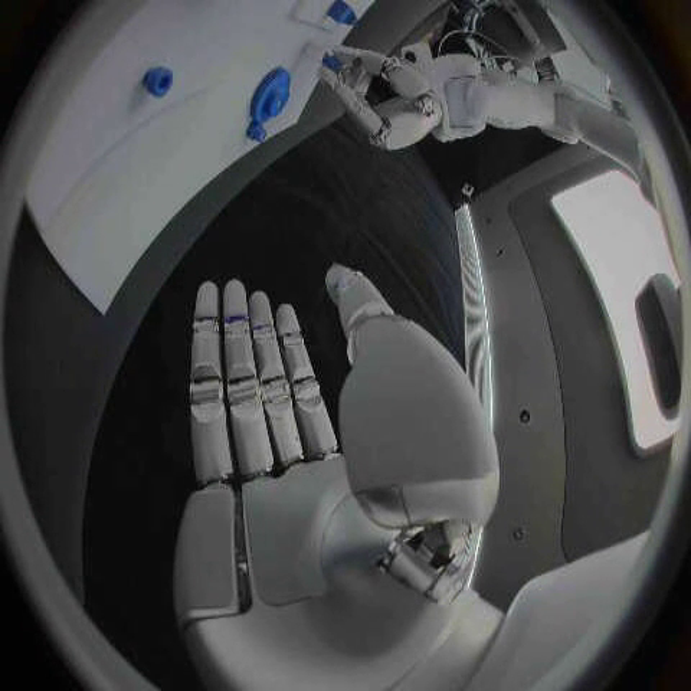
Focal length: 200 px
So how far away from us is the spot at (459, 244) in this picture?
7.2 ft
What's the depth of the spot at (390, 229) in this frame?
3.8 ft
Depth reading at the spot at (428, 150)?
6.5 ft
By how much does the camera's distance to the spot at (445, 160) exceed its distance to the spot at (360, 157)?
2.8 ft
